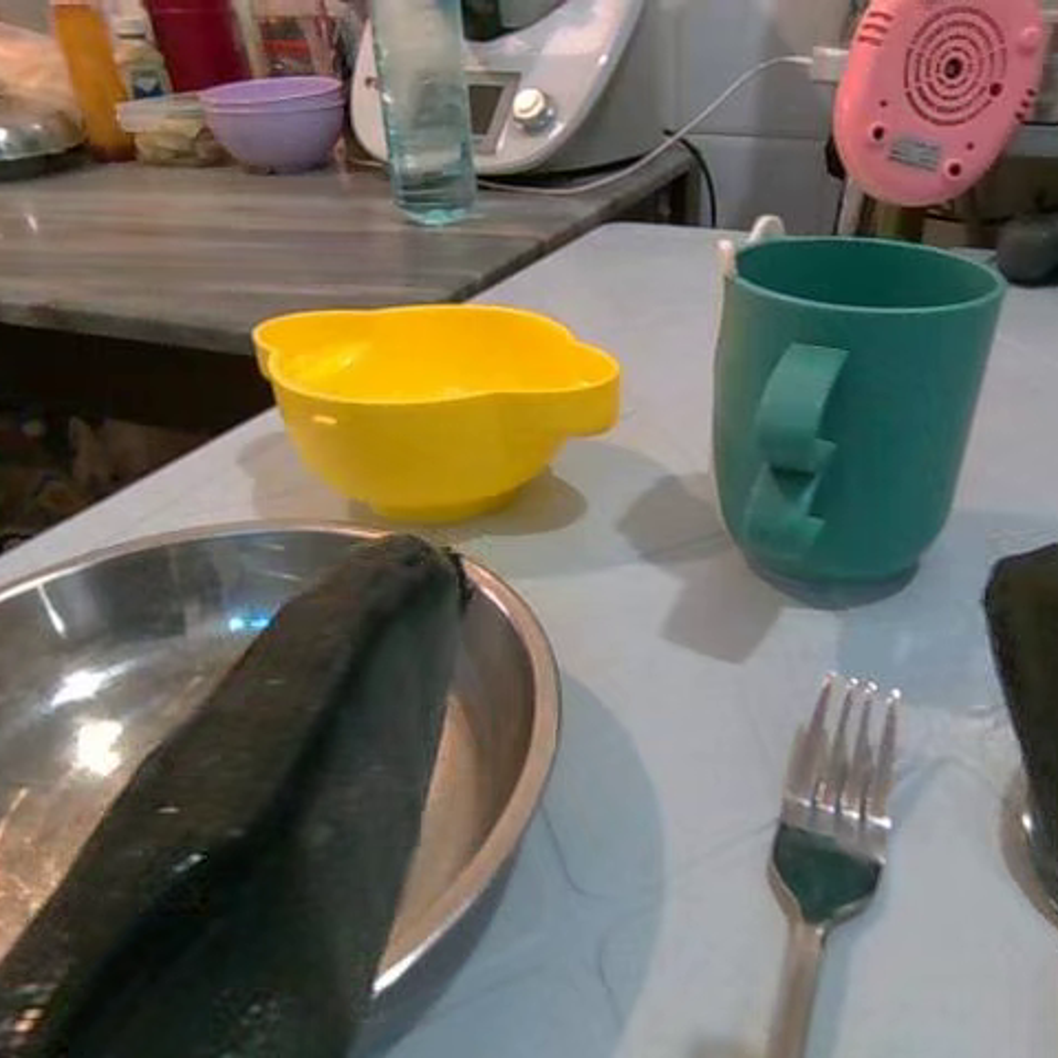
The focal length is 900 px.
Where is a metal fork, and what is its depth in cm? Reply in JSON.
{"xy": [832, 838], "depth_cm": 19.3}
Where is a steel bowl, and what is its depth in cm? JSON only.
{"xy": [62, 673], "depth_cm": 21.9}
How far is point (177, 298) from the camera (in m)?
0.547
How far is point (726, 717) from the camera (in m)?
0.228
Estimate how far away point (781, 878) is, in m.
0.186
